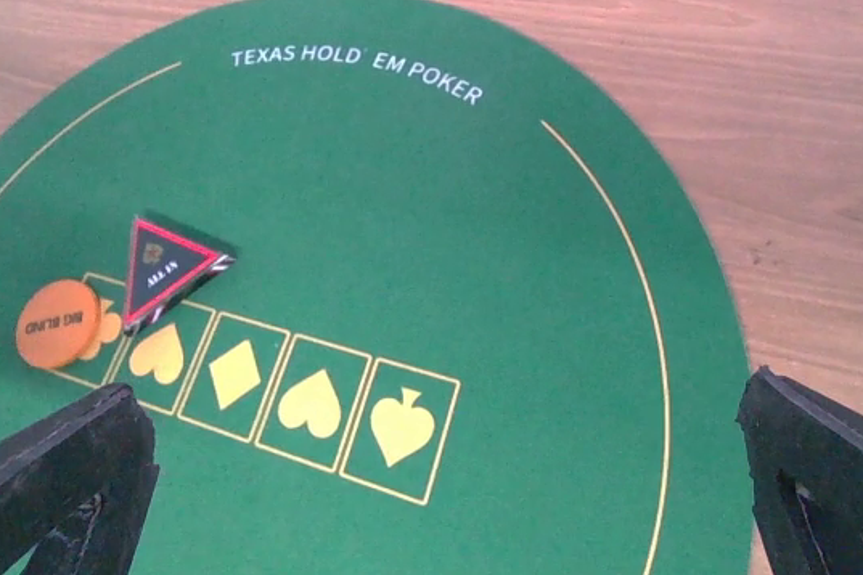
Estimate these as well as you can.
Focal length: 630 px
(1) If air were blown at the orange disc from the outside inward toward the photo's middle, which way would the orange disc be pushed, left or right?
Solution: Right.
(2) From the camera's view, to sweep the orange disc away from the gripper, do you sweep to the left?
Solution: Yes.
